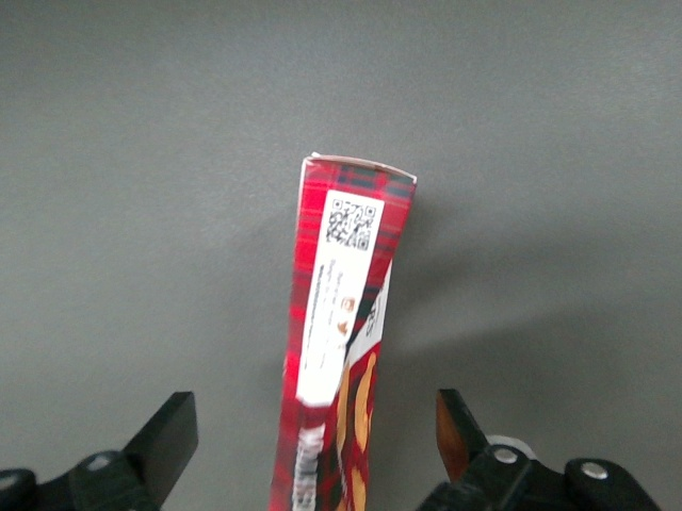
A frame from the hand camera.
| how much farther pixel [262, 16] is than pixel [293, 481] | 84 mm |
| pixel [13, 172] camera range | 255 mm |
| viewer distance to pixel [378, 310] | 235 mm |
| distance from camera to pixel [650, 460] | 249 mm |
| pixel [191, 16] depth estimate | 238 mm |
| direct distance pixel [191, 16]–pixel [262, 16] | 42 mm |
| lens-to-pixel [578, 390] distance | 247 mm |
